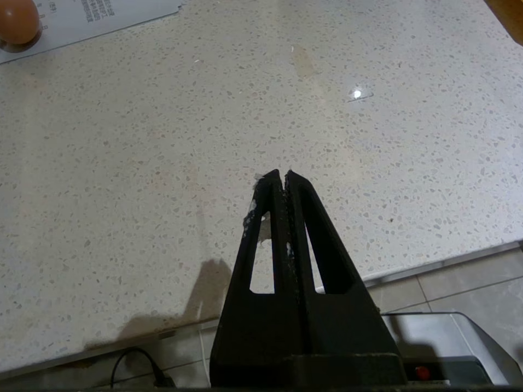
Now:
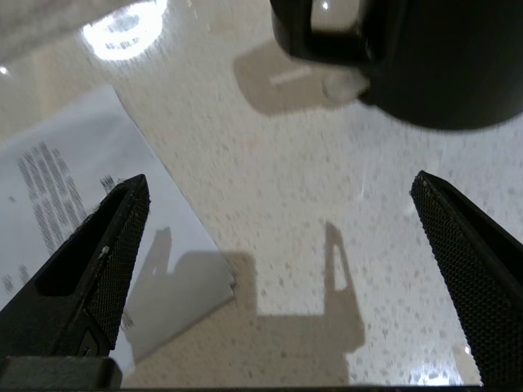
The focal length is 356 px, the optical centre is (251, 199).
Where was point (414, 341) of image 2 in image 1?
[277, 45]
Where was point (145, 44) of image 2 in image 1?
out of view
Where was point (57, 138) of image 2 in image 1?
out of view
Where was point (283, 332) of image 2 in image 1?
[206, 32]
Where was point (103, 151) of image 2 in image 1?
out of view
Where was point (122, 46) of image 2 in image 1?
out of view
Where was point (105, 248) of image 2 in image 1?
on the gripper
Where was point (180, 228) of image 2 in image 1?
out of view
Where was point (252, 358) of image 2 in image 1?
[184, 40]
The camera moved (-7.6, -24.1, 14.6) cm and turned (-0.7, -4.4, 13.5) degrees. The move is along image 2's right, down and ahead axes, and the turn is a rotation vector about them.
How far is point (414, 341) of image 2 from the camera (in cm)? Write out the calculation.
In image 1: (277, 45)
Lens distortion: small
Without the rotation = (277, 45) rotated by (0.7, 4.4, -13.5) degrees = (267, 34)
Parallax in y = 34 - 341 = -307 px
Pixels from centre = 34 - 199 = -165 px
Depth = (focal length × move down - pixels from centre × move ahead) / parallax = (356 × (-24.1) - (-165) × 14.6) / (-307) = (-8579.6 - (-2409)) / (-307) = -6170.6 / (-307) = 20.1 cm
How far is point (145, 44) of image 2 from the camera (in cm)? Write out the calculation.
In image 1: out of view, so can't triangulate
Depth by eye ≈ 32.2 cm
